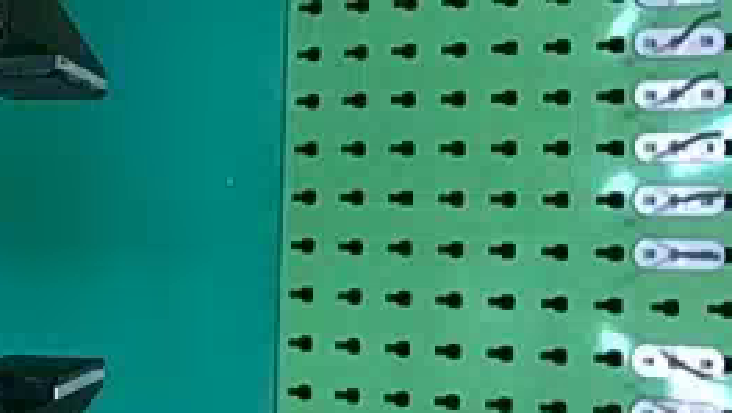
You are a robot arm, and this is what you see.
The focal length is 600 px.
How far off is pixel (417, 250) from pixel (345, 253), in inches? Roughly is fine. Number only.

3

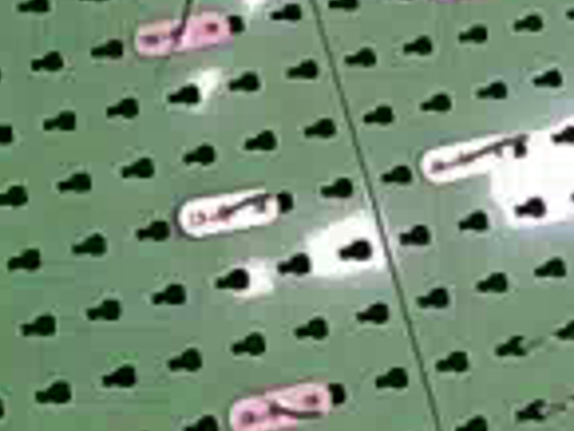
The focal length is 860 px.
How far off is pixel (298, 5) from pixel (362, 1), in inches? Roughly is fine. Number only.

2

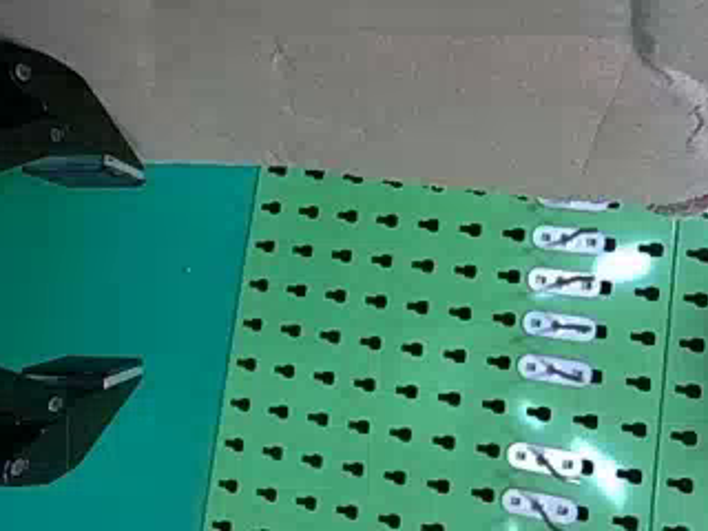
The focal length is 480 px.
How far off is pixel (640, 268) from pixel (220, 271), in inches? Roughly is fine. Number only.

20

